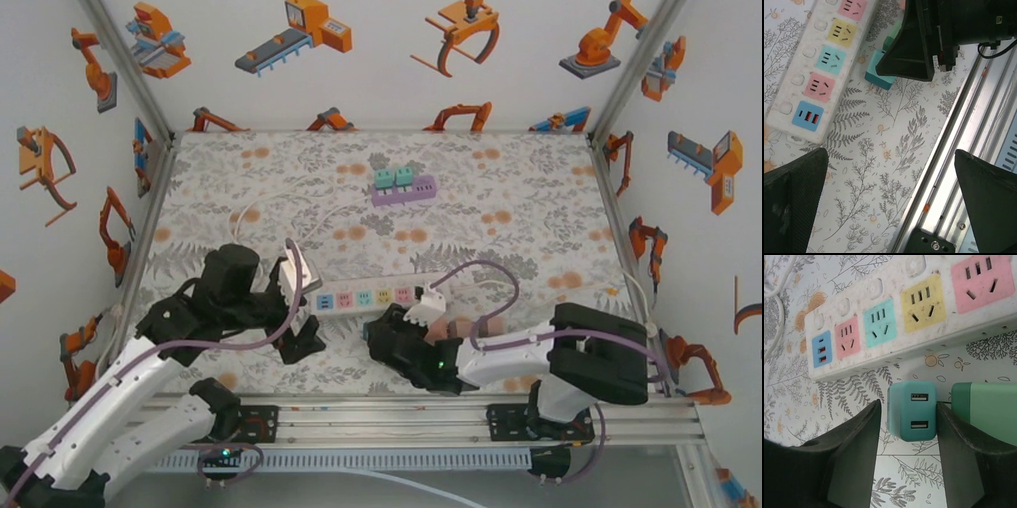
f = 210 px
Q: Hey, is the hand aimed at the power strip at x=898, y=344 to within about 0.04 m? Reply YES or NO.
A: YES
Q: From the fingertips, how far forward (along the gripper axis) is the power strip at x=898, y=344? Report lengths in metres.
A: 0.041 m more.
